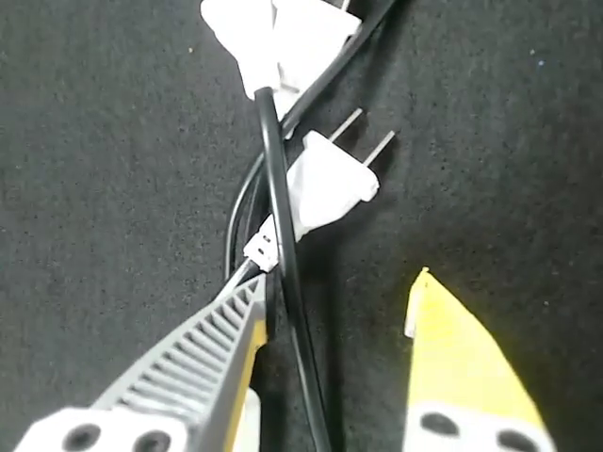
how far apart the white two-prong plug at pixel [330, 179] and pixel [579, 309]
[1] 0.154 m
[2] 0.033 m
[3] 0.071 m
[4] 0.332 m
[3] 0.071 m

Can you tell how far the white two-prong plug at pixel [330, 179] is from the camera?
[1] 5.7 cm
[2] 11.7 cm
[2] 11.7 cm

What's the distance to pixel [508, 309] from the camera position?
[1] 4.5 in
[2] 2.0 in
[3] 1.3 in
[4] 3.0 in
[1] 4.5 in

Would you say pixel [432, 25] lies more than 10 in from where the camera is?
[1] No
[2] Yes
[1] No

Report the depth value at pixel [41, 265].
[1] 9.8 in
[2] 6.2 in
[2] 6.2 in

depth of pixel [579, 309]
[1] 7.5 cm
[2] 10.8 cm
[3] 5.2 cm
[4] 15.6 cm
[2] 10.8 cm

